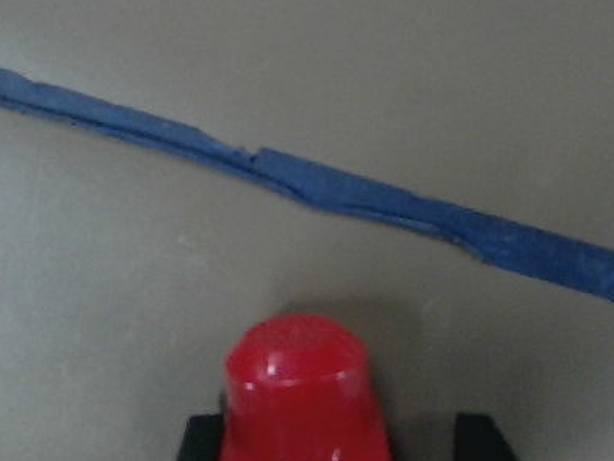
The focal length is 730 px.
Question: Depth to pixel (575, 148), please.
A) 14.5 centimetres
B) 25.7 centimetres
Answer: A

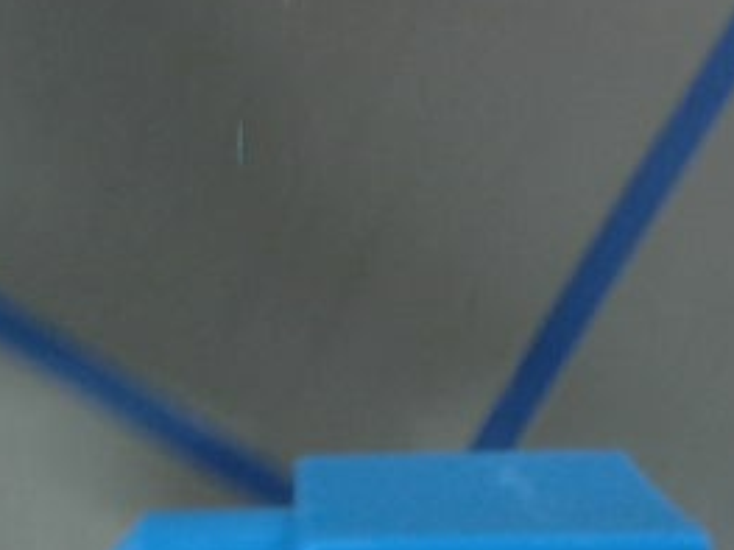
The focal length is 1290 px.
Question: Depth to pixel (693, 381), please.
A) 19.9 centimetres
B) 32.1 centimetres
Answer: B

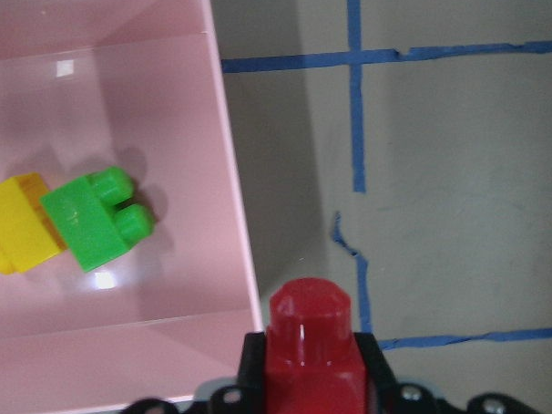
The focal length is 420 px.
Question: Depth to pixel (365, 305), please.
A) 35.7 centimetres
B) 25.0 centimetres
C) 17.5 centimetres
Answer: A

